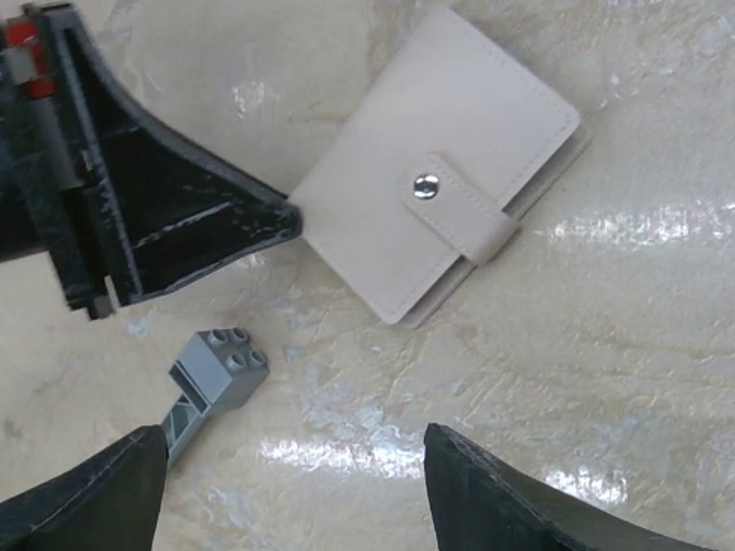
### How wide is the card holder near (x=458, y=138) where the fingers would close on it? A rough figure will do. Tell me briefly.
The breadth of the card holder near (x=458, y=138) is about 10 centimetres.

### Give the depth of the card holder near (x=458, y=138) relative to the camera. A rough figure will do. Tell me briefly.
Seen from the camera, the card holder near (x=458, y=138) lies at a depth of 22 centimetres.

